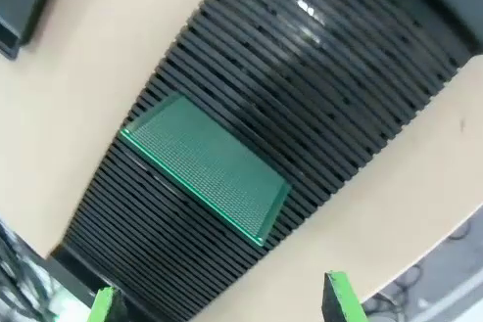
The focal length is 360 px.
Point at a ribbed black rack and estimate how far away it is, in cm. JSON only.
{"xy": [337, 100], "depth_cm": 25.1}
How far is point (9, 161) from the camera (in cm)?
38.2
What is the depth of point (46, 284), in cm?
69.4
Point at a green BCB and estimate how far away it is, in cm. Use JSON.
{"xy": [207, 168], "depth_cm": 24.6}
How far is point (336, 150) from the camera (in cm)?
26.8
